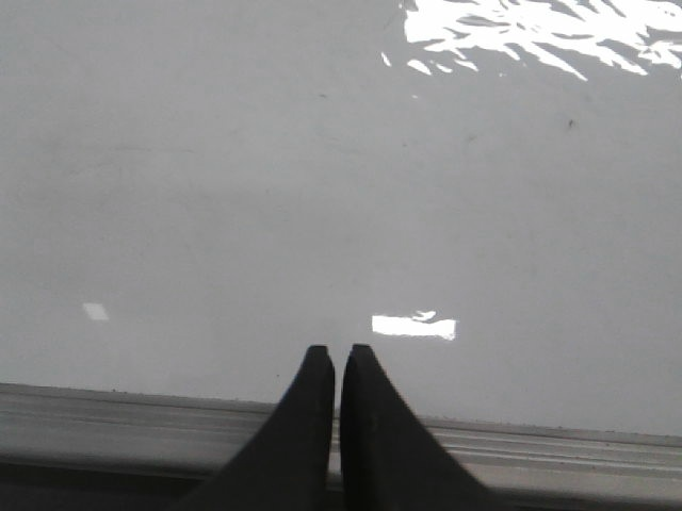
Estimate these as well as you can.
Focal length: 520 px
the point at (80, 233) z-depth = 16.2 cm
farther from viewpoint the point at (140, 394) vs the point at (264, 478) = the point at (140, 394)
viewer distance to the point at (22, 415) = 14.7 cm
the point at (580, 224) depth estimate = 16.5 cm
spatial distance the point at (580, 224) to the point at (80, 233) = 15.4 cm
